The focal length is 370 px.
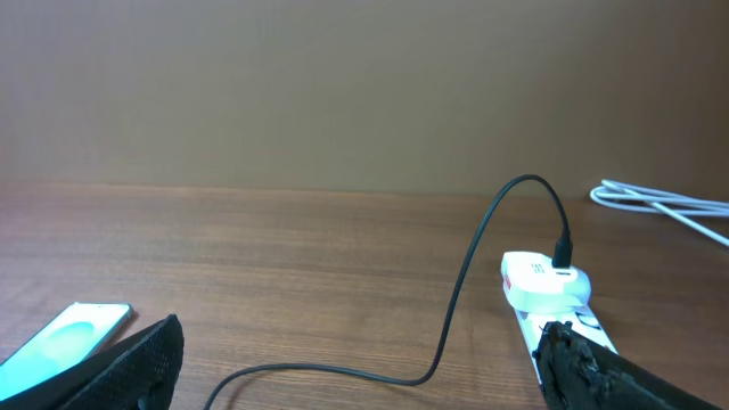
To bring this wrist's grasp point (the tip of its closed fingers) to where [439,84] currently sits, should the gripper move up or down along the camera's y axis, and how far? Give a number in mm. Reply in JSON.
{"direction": "up", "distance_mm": 215}

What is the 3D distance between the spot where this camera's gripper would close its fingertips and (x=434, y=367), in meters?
0.243

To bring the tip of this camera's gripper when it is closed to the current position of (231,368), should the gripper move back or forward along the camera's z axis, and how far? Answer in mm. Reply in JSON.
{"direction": "forward", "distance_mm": 217}

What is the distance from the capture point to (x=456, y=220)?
549mm

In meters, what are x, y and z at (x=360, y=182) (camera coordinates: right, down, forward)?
(-0.001, -0.036, 0.643)

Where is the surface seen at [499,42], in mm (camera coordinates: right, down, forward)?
(198, -230, 524)

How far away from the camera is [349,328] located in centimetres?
35.2

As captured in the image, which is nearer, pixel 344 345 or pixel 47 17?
pixel 344 345

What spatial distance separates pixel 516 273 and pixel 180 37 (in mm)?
570

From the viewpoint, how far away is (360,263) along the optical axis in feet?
1.474

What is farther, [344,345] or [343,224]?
[343,224]

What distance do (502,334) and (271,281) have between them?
0.812 feet

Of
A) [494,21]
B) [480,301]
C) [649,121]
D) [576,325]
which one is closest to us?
[576,325]

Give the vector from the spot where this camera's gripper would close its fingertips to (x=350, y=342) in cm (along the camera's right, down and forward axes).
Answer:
(-1.0, 9.2, 24.3)

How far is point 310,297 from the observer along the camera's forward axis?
393 mm

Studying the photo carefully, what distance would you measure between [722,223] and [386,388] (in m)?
0.566

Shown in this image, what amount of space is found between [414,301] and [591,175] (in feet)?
1.357

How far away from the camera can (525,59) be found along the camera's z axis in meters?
0.531

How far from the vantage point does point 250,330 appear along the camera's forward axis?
1.150 ft

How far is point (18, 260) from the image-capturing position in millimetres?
462

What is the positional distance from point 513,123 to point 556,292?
1.089ft

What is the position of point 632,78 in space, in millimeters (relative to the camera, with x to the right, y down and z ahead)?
(393, -182, 528)

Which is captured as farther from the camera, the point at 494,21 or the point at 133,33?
the point at 133,33

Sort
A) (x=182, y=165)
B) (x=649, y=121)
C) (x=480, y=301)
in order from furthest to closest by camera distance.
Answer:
(x=182, y=165) → (x=649, y=121) → (x=480, y=301)

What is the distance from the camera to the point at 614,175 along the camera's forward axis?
1.958 feet

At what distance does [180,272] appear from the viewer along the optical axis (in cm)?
43.6

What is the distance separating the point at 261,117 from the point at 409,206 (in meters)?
0.282
